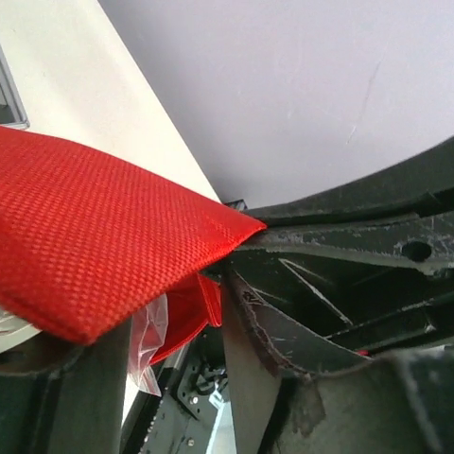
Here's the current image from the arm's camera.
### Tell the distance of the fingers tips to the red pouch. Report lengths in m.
0.065

